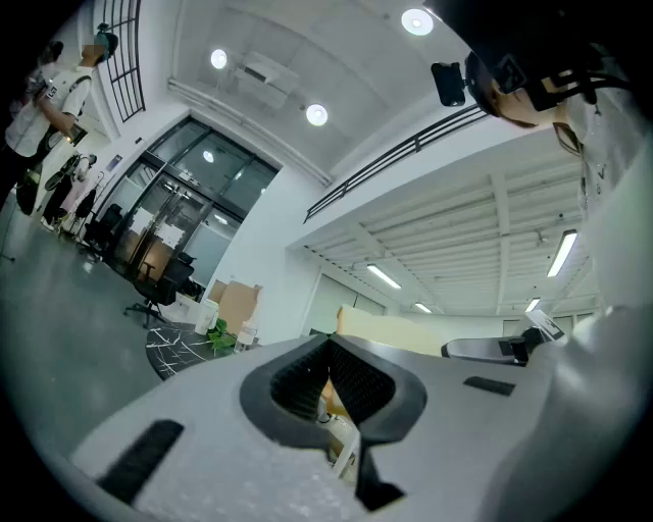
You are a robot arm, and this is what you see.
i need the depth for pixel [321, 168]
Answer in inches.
I'd say 169.8 inches.
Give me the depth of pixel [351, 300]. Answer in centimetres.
It's about 490.1 centimetres away.
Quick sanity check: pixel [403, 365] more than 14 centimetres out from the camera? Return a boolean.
False
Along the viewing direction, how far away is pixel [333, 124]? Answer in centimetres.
315.0 centimetres or so.
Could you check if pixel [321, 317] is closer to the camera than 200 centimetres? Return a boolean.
False
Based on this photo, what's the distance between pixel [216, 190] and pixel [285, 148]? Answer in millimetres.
Close to 2136 millimetres.
